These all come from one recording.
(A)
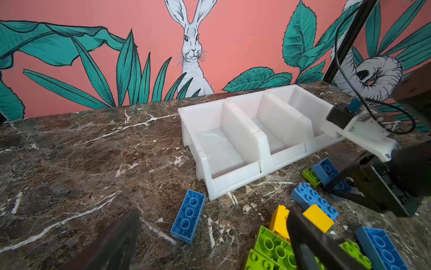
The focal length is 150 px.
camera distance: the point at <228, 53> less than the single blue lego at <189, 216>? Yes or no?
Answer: no
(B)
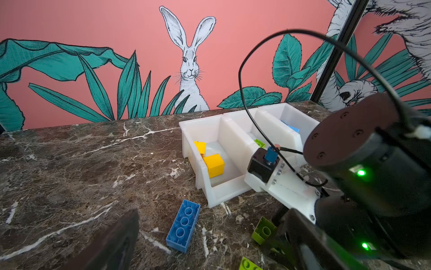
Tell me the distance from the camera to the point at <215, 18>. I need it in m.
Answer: 0.466 metres
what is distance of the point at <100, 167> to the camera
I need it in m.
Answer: 0.334 metres
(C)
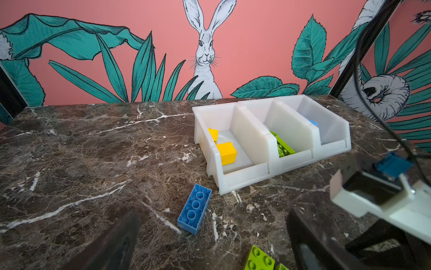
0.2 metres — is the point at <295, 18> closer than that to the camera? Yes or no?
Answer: no
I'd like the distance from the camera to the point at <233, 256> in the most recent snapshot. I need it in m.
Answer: 0.217 metres
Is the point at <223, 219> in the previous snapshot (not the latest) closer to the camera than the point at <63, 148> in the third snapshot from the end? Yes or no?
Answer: yes
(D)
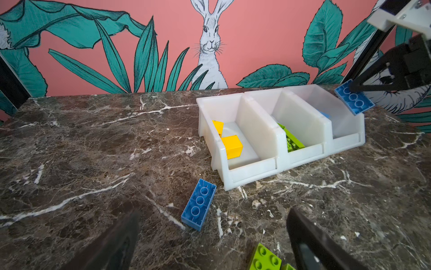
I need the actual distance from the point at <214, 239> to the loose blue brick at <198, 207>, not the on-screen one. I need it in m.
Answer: 0.047 metres
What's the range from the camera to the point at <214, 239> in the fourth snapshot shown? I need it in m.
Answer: 0.221 metres
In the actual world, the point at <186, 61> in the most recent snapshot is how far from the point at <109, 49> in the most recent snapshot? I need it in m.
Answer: 0.212 metres
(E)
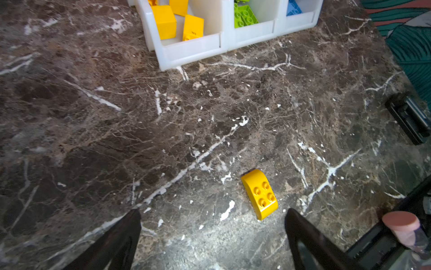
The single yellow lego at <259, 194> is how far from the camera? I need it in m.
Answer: 0.217 metres
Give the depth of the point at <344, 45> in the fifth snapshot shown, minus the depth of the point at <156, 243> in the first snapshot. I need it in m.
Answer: 0.179 metres
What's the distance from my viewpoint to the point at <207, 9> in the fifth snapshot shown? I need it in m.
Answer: 0.254 metres
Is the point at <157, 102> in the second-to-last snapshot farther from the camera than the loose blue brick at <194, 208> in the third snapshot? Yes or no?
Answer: yes
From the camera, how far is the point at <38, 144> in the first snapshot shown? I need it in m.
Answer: 0.337 metres
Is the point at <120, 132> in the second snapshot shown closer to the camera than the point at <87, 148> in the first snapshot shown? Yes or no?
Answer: no
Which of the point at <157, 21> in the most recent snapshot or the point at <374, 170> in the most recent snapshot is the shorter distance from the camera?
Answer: the point at <157, 21> in the most recent snapshot
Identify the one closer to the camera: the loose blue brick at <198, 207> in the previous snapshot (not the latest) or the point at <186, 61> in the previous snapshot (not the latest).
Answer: the loose blue brick at <198, 207> in the previous snapshot (not the latest)
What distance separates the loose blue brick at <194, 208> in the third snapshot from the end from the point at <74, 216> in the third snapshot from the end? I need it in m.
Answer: 0.184 metres
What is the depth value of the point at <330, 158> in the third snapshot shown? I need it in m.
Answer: 0.388 metres
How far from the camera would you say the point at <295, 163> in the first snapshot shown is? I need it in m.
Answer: 0.340 metres
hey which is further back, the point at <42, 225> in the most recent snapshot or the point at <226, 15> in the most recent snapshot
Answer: the point at <226, 15> in the most recent snapshot
